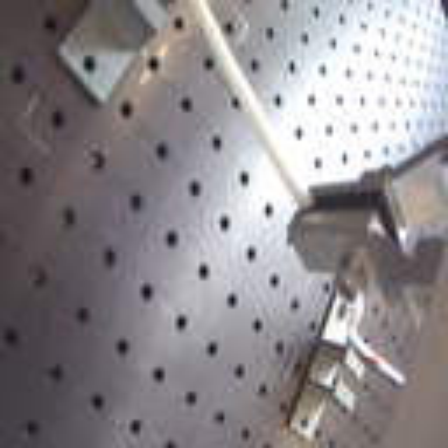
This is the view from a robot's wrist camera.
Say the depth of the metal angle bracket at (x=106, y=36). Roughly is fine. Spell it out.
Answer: sixteen centimetres
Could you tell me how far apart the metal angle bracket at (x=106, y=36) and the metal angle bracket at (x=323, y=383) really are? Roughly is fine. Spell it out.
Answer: twenty-three centimetres
